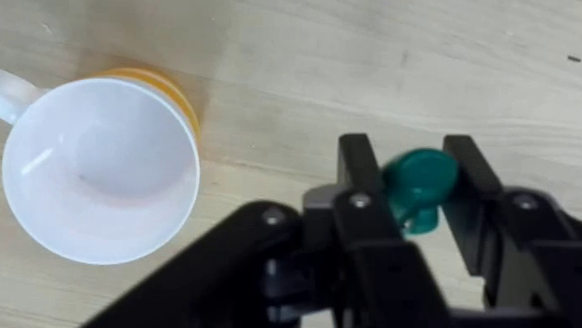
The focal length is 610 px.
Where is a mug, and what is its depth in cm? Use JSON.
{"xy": [101, 149], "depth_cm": 29.5}
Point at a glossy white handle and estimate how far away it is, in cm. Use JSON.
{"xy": [5, 93], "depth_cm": 23.5}
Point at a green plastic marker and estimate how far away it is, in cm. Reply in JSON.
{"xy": [422, 170], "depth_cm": 14.9}
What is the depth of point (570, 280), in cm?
9.6
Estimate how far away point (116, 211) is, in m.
0.267
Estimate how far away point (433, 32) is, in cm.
32.2
